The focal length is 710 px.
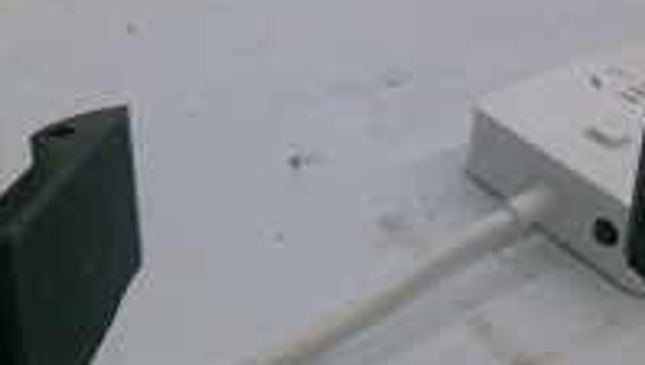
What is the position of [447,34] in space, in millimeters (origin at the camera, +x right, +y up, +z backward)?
(67, 79, -372)

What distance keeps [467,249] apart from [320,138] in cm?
9.4

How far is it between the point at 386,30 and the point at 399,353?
0.700 feet

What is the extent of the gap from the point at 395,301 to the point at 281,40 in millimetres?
195

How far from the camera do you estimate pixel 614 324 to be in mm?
214

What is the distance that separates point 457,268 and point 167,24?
0.229 metres

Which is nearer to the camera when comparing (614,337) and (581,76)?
(614,337)

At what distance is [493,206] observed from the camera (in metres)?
0.259

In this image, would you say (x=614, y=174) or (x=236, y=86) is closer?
(x=614, y=174)

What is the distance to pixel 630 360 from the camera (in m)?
0.204

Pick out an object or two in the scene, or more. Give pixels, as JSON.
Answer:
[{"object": "cord", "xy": [317, 340]}]

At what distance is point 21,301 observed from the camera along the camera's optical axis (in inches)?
2.85

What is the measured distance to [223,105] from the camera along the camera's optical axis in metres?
0.314

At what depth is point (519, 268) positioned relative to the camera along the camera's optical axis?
0.764ft

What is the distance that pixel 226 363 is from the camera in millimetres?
203

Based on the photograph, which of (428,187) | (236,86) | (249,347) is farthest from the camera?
(236,86)

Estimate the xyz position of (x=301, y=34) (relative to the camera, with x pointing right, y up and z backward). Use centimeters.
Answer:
(-1.1, 7.9, -37.2)

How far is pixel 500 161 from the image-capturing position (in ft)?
0.829
